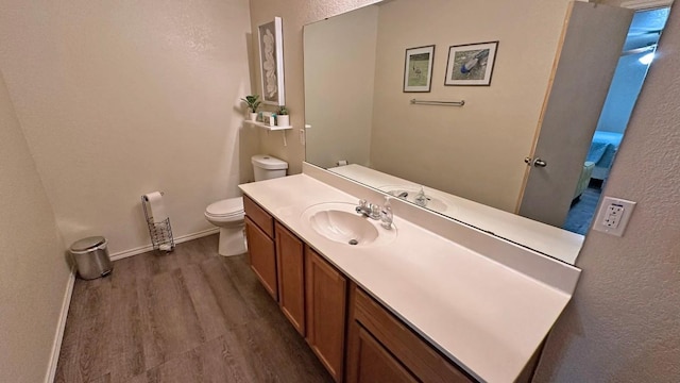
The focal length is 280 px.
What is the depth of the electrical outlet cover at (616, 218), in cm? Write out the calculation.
Edges: (620, 198), (607, 233)
True span ≈ 10.8 cm
Apparent span = √((620 - 607)² + (233 - 198)²) = 37 px
Depth = focal length · true span / apparent span = 280 · 10.8 / 37 = 81.7 cm
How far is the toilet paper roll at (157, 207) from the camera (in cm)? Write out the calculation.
Edges: (152, 192), (160, 222)
True span ≈ 27.9 cm
Apparent span = √((160 - 152)² + (222 - 192)²) = 31 px
Depth = focal length · true span / apparent span = 280 · 27.9 / 31 = 252.0 cm
